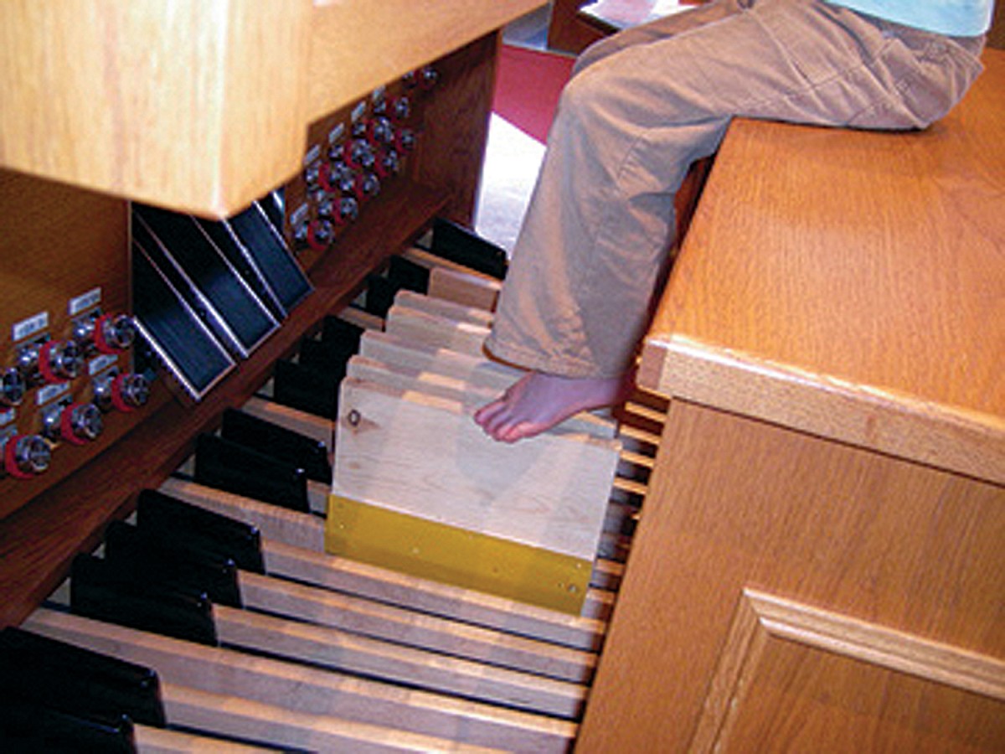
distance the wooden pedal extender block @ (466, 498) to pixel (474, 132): 0.88 metres.
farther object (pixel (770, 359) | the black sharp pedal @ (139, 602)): The black sharp pedal @ (139, 602).
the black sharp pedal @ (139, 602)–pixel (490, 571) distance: 0.33 metres.
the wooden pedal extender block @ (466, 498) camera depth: 1.56 metres.
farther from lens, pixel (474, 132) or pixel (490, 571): Pixel (474, 132).
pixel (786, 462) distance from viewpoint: 1.02 metres.
